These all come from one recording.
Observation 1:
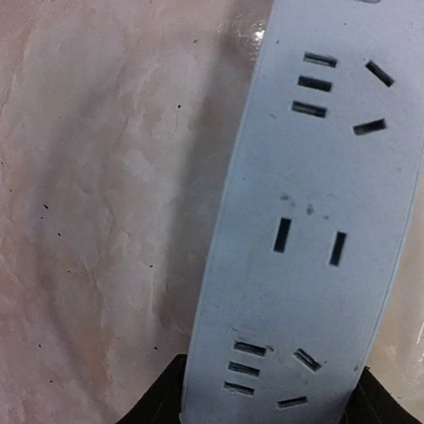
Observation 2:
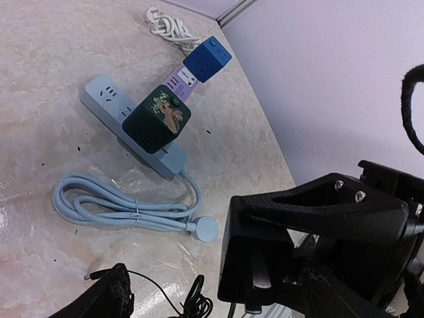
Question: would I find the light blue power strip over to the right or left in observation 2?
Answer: left

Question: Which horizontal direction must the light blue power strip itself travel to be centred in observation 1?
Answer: left

